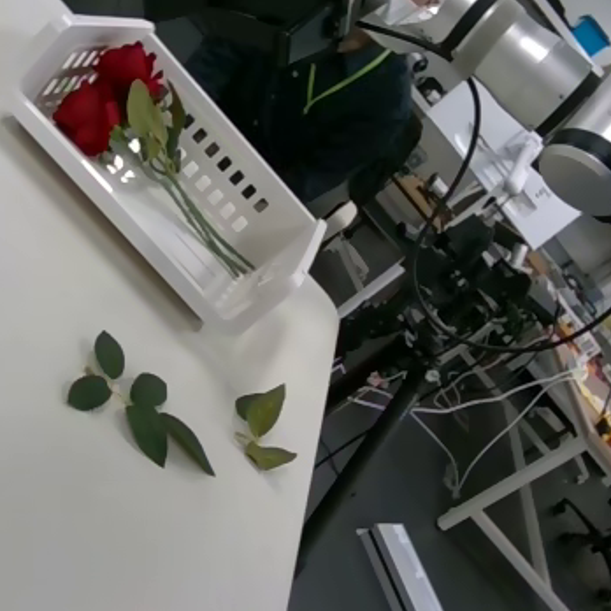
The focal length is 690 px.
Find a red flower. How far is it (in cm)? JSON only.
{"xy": [92, 115], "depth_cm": 76.5}
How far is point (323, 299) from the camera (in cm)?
114.0
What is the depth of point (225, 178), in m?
0.932
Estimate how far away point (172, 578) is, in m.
0.505
